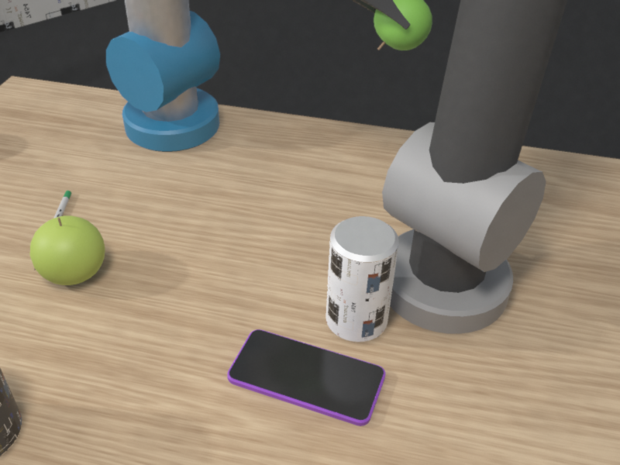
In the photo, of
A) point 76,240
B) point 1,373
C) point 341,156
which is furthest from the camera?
point 341,156

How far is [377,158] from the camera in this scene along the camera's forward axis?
958 millimetres

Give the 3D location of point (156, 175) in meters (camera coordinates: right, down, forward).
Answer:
(-0.210, -0.078, 0.915)

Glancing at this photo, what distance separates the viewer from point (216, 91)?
97.72 inches

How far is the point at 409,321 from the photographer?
71.7 cm

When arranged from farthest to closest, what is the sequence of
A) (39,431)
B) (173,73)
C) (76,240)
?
(173,73)
(76,240)
(39,431)

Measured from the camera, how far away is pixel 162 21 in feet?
2.82

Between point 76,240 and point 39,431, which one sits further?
point 76,240

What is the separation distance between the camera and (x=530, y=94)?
1.881 ft

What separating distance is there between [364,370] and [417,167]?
0.21 m

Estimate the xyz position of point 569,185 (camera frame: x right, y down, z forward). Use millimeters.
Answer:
(355, -64, 918)

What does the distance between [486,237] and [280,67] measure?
2.15 m

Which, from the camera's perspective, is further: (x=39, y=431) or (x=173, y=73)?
(x=173, y=73)

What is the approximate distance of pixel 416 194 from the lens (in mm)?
649

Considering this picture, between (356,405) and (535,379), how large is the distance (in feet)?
0.61

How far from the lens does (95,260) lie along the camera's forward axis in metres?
0.73

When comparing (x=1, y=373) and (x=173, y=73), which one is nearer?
(x=1, y=373)

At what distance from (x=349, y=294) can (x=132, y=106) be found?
509mm

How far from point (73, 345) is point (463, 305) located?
405mm

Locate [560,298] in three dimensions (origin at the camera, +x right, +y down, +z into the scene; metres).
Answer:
(0.282, 0.075, 0.754)

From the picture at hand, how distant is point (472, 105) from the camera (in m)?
0.58

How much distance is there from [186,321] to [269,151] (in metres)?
0.33

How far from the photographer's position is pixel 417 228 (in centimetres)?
67.4
